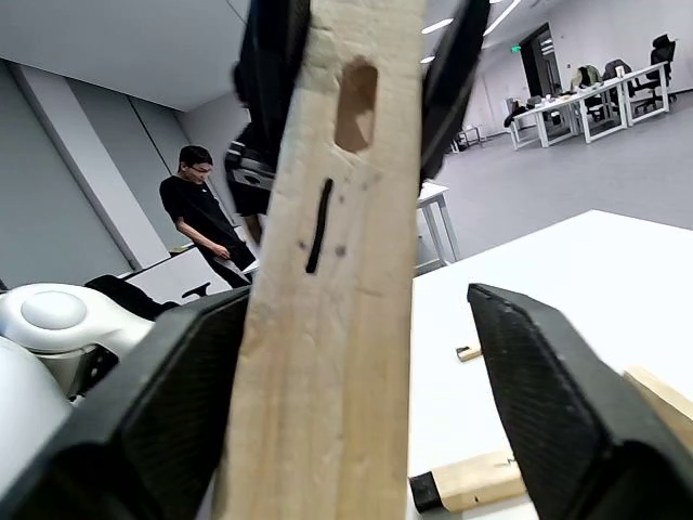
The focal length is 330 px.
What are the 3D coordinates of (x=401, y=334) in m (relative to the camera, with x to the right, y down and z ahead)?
(0.010, 0.013, 0.075)

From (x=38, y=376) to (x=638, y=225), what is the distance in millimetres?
874

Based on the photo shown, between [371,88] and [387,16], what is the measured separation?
2.6 cm

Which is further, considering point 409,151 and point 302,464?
point 409,151

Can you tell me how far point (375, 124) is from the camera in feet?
0.296

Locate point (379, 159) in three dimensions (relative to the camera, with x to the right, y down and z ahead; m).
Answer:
(0.006, -0.031, 0.087)

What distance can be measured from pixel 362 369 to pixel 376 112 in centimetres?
6.9

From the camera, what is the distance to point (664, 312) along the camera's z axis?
409mm

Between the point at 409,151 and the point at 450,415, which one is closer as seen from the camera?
the point at 409,151

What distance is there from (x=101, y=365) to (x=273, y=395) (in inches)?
11.10

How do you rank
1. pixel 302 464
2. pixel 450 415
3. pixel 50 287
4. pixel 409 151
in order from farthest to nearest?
pixel 450 415, pixel 50 287, pixel 409 151, pixel 302 464

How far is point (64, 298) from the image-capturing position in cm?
25.4

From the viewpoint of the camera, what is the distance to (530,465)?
0.070 meters

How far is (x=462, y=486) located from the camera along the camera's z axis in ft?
0.981

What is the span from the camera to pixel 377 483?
6.8cm

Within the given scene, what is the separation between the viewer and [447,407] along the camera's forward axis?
1.372ft

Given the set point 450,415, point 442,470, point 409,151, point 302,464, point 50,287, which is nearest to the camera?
point 302,464

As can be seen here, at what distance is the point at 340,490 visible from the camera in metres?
0.068

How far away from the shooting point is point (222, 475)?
0.068m

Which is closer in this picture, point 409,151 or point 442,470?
point 409,151

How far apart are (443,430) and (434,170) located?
0.366 m

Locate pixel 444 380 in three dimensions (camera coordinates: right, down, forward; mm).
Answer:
(123, 146, 464)

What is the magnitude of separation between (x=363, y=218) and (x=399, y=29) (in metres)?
0.063
